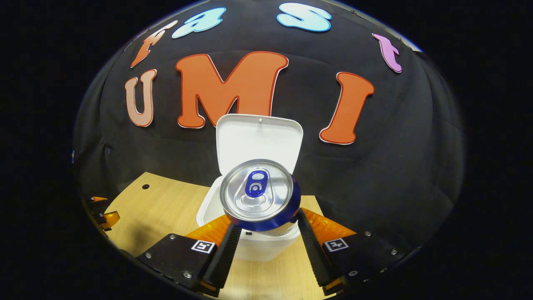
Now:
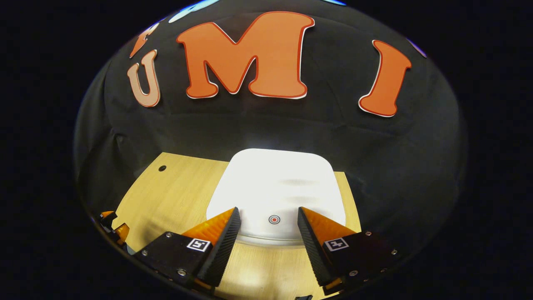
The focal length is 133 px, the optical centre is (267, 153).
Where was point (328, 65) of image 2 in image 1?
[294, 105]
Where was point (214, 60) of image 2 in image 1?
[204, 95]
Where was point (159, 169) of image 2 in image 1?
[142, 187]
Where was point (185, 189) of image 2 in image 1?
[168, 208]
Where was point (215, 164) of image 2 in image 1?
[196, 188]
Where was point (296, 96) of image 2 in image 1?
hidden
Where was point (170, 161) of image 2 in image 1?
[153, 181]
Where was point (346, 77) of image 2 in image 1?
[309, 114]
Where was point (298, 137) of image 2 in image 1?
hidden
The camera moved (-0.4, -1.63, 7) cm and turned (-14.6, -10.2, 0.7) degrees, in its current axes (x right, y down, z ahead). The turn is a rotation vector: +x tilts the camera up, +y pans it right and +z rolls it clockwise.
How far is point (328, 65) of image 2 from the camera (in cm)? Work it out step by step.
In image 1: (294, 105)
Lens distortion: too large to triangulate
Depth ≈ 21.1 cm
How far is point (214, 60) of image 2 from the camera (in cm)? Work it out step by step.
In image 1: (204, 95)
Lens distortion: too large to triangulate
Depth ≈ 22.3 cm
